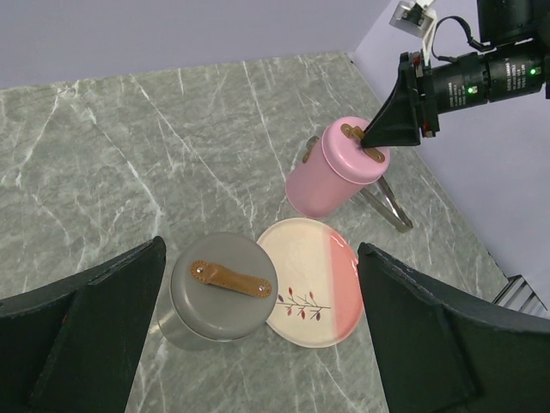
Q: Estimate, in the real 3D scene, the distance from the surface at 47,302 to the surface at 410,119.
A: Looks like 16.9 inches.
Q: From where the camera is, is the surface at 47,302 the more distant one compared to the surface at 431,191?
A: No.
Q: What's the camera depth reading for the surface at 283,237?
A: Roughly 22.0 inches from the viewpoint.
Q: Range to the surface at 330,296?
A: 21.5 inches or so.
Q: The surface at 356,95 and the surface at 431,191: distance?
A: Somewhere around 11.6 inches.
